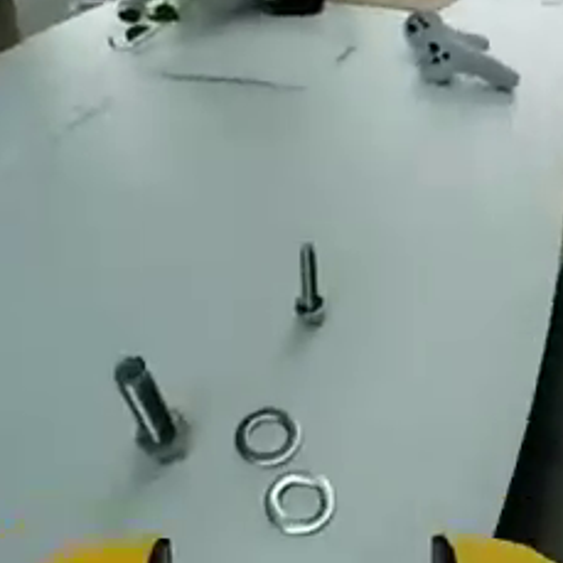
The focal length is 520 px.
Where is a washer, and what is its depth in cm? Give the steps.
Position in the image: (296, 524)
Edges: (266, 503), (333, 503)
Size in pixels = 333 − 266 = 67 px
True size ≈ 3.4 cm
Distance from the camera = focal length × true size / size in pixels = 520 × 3.4 / 67 = 26.4 cm
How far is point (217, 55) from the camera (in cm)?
72.7
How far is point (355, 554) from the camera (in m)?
0.235
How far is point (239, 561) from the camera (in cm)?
23.6
